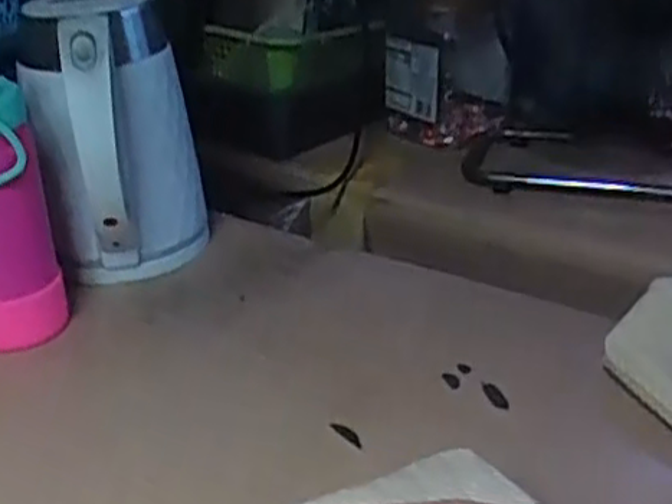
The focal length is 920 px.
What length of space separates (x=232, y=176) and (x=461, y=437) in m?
0.55

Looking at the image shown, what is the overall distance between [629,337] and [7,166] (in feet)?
1.35

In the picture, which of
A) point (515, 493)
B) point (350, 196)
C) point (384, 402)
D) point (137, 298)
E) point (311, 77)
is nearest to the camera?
point (515, 493)

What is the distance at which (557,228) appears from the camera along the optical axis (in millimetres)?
864

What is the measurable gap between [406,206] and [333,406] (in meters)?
0.40

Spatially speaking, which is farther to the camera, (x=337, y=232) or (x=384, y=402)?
(x=337, y=232)

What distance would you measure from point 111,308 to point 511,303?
30.4 cm

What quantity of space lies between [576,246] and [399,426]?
1.188ft

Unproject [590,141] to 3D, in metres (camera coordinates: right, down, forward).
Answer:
(0.284, -0.123, 1.060)

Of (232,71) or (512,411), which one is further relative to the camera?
(232,71)

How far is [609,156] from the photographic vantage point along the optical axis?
1.09m

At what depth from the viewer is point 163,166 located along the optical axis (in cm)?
71.0

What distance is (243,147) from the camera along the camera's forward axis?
1073 millimetres

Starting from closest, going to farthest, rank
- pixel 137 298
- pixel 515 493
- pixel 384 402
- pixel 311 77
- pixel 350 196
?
1. pixel 515 493
2. pixel 384 402
3. pixel 137 298
4. pixel 350 196
5. pixel 311 77

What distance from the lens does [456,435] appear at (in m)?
0.55

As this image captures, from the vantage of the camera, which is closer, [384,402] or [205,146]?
[384,402]

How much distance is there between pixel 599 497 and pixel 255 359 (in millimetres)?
242

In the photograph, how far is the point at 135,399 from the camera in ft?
1.94

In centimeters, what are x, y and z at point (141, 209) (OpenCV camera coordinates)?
(-14.9, -3.3, 69.4)

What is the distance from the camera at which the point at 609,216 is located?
87.3 centimetres

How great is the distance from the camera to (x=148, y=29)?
71.6 cm

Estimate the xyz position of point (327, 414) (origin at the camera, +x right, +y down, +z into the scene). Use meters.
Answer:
(-0.005, 0.099, 0.560)

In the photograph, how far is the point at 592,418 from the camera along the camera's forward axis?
0.56 metres
